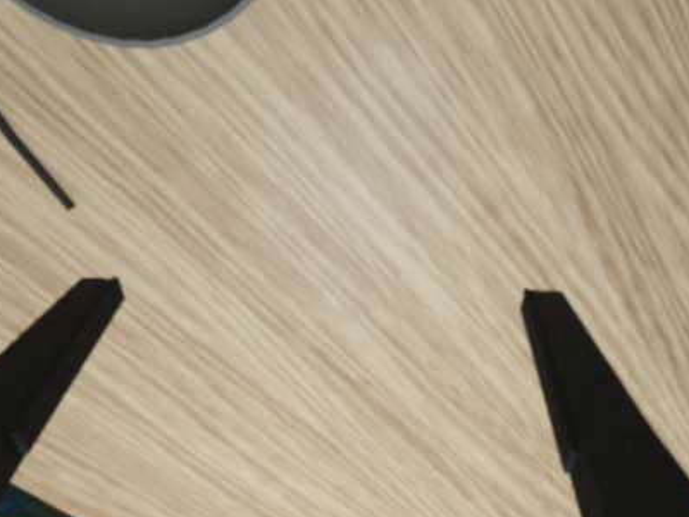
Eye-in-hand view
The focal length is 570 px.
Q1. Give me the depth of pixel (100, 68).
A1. 0.279 meters

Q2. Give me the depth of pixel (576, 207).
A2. 0.306 meters

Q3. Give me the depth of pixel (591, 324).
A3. 0.352 meters

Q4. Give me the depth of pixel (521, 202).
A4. 0.306 meters

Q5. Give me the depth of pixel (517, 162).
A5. 0.293 meters

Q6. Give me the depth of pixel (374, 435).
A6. 0.425 meters

